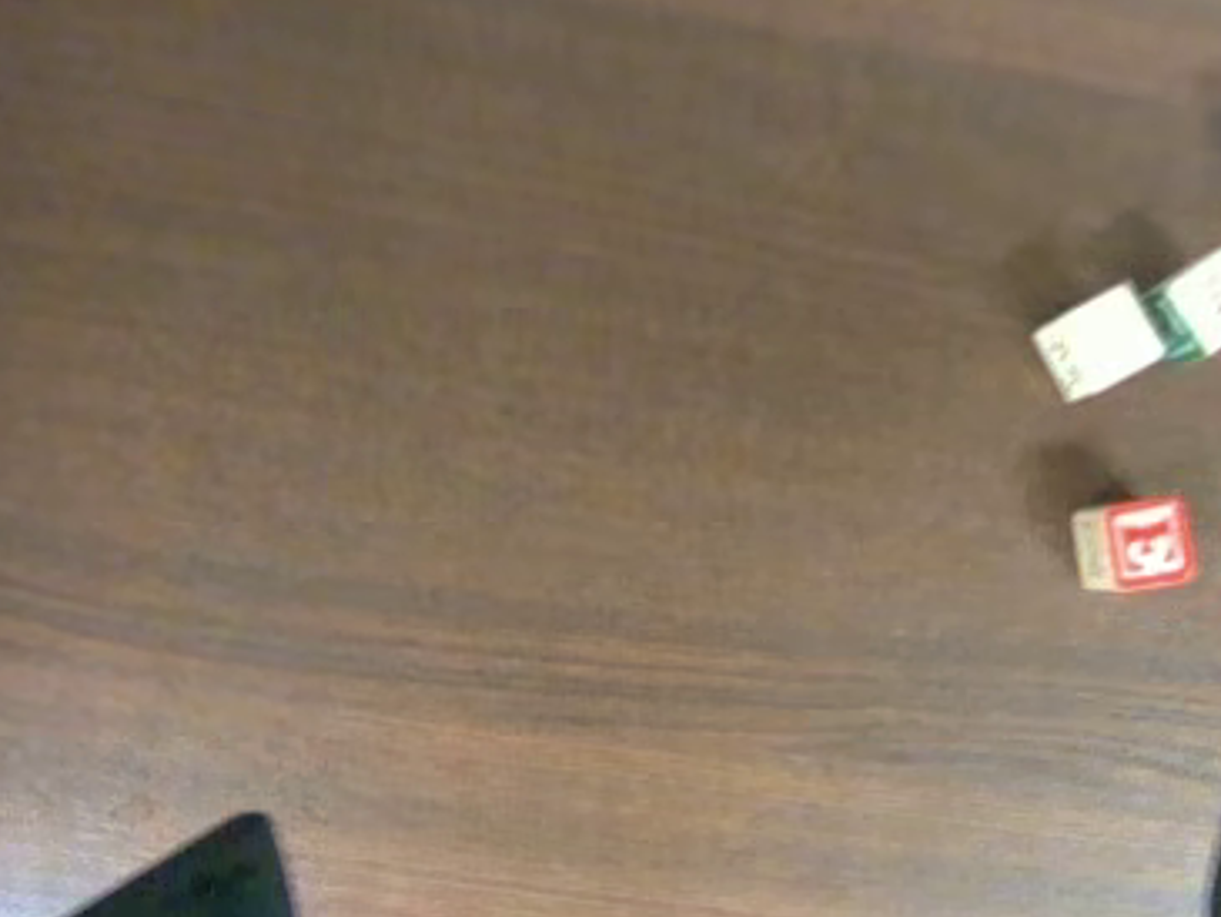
Operator: What's the minimum gripper opening that fits around the red-faced cube at 1132,533?
Robot: 1.6 inches
Operator: The red-faced cube at 1132,533 is how far from the camera?
Robot: 15.4 inches
